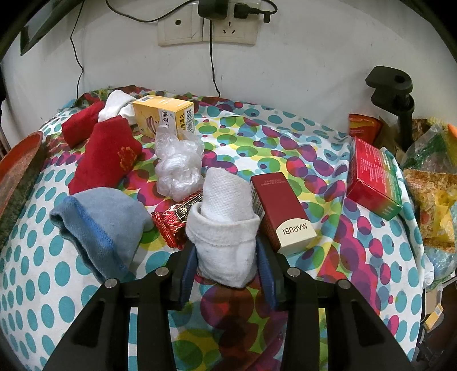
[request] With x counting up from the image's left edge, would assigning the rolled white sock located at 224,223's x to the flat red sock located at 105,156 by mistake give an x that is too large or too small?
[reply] too large
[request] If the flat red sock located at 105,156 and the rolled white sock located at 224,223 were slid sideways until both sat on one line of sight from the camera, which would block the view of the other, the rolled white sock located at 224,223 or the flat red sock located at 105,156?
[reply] the rolled white sock
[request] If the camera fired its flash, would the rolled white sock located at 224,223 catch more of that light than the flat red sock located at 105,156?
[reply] yes
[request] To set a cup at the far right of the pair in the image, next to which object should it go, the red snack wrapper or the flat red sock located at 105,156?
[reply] the red snack wrapper
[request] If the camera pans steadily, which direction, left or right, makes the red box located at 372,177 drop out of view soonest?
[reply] left
